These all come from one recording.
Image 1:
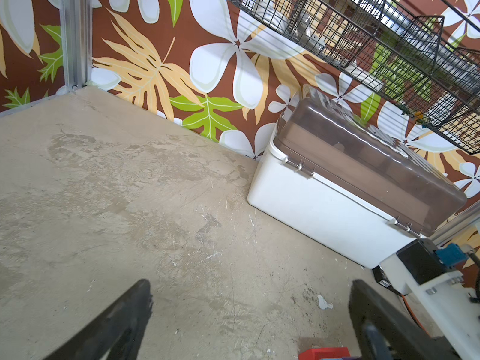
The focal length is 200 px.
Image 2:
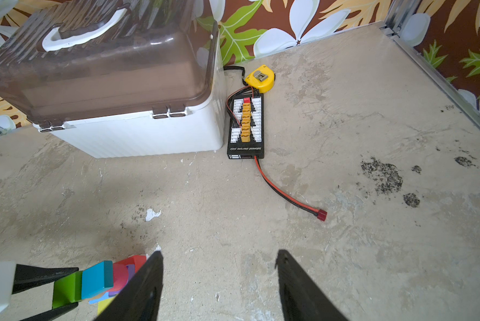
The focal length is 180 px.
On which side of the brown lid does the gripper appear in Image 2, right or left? Right
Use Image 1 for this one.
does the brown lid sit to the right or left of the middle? Right
